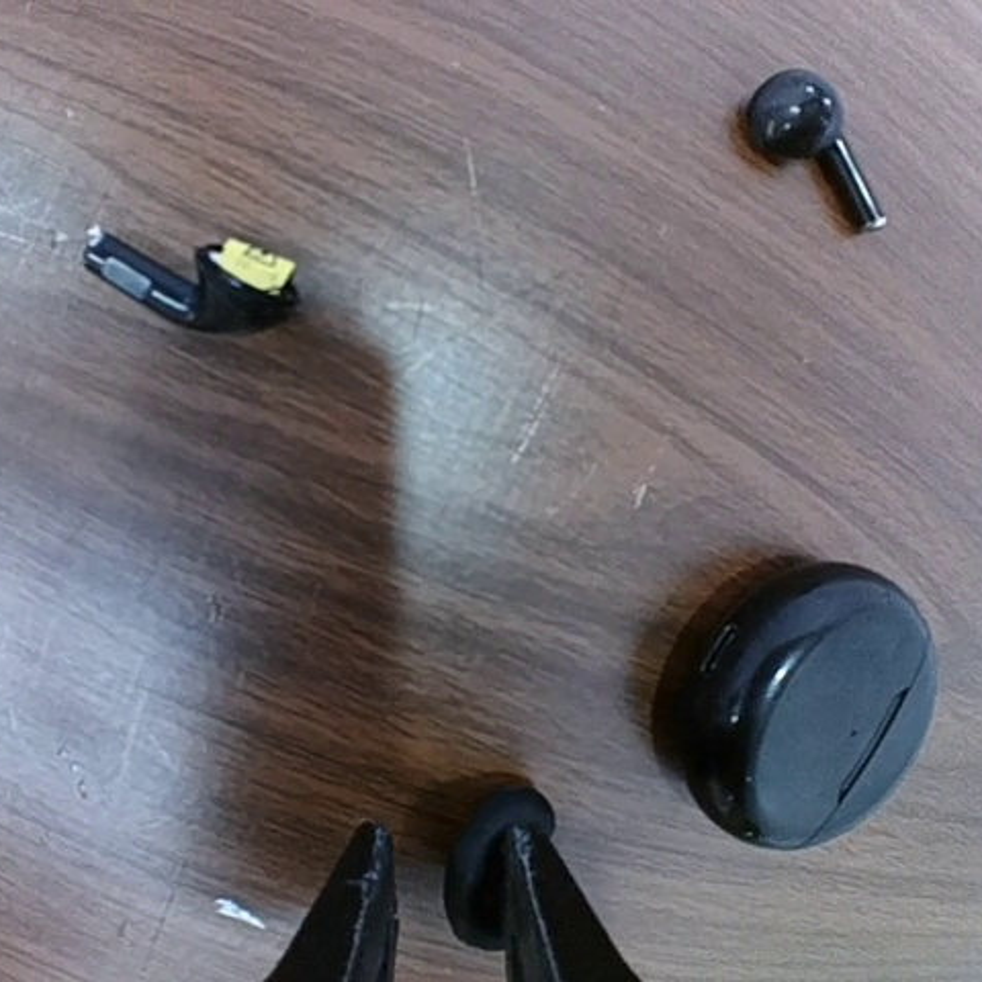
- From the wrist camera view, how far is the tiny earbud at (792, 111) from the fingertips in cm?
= 13.0
